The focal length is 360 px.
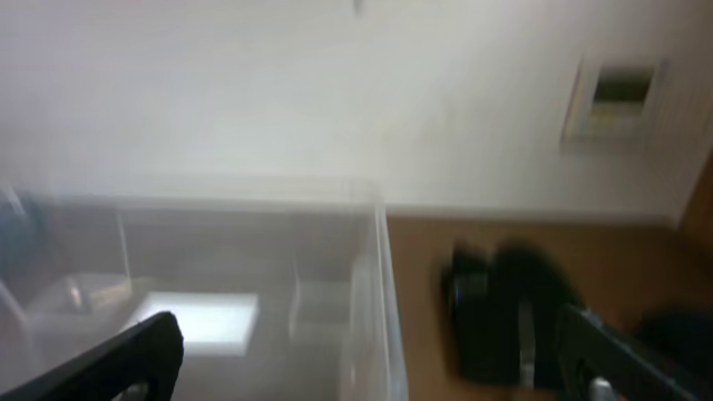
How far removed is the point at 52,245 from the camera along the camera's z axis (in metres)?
0.516

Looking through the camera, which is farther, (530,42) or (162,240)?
(530,42)

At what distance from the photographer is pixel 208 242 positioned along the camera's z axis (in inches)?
17.75

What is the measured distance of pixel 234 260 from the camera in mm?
474

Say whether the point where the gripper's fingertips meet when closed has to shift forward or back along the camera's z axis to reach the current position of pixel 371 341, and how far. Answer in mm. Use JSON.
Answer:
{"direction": "forward", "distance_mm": 281}

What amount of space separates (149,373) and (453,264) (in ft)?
1.309

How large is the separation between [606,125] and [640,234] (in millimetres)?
198

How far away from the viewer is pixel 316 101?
0.586 m

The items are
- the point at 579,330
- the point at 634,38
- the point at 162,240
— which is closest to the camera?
the point at 579,330

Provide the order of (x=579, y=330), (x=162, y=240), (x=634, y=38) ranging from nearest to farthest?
1. (x=579, y=330)
2. (x=162, y=240)
3. (x=634, y=38)

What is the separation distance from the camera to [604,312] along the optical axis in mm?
426

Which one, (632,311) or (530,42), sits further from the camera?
(530,42)

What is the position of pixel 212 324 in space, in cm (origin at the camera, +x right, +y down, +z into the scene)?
(-15.1, 13.4, 38.4)

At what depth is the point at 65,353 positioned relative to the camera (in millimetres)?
345

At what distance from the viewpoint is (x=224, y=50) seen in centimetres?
55.8

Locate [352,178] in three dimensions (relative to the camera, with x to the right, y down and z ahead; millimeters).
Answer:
(-1, -36, 638)

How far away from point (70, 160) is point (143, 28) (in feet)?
0.913

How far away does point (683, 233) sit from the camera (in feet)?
2.037

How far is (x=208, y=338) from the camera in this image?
36.7 cm

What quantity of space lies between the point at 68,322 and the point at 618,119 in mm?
805

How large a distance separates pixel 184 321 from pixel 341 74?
0.410m

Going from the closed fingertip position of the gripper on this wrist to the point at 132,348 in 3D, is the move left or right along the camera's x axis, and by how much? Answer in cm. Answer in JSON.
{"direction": "left", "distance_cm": 4.5}

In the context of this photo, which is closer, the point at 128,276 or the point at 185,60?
the point at 128,276

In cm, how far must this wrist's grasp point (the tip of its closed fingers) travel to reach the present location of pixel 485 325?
29.5

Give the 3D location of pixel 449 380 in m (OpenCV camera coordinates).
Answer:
(0.090, 0.169, 0.334)

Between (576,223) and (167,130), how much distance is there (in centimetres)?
73.4

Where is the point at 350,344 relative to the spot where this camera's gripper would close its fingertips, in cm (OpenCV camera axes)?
(-0.3, 11.4, 27.5)
